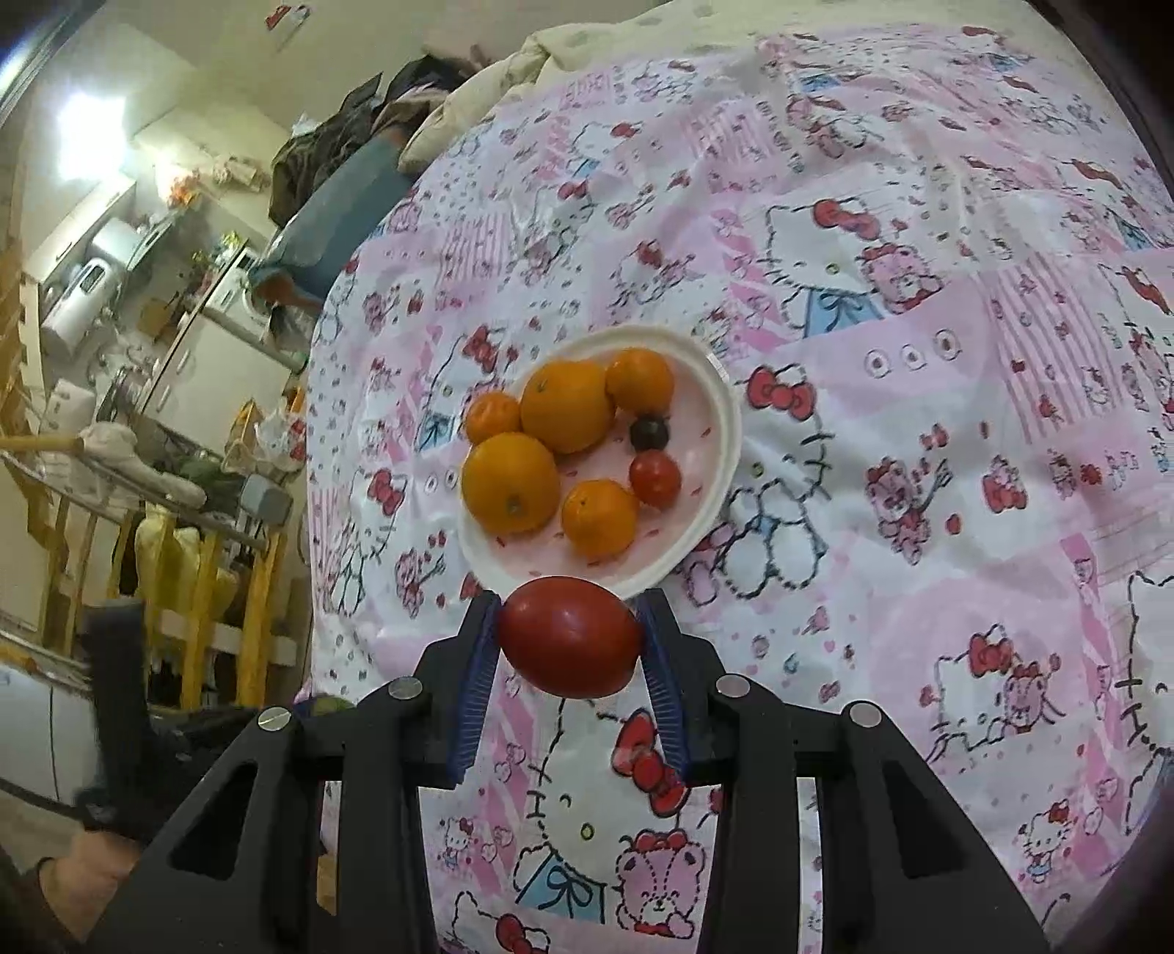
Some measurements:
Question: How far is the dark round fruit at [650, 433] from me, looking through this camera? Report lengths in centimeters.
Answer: I'd estimate 26.7cm.

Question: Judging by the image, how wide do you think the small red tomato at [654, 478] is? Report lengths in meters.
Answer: I'd say 0.031m.

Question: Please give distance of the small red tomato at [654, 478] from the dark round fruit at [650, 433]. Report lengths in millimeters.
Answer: Best guess: 39mm.

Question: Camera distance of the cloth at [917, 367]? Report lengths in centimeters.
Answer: Estimated at 18.0cm.

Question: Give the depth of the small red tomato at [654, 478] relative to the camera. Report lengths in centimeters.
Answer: Looks like 24.0cm.

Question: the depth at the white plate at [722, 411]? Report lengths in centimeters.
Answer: Its depth is about 23.5cm.

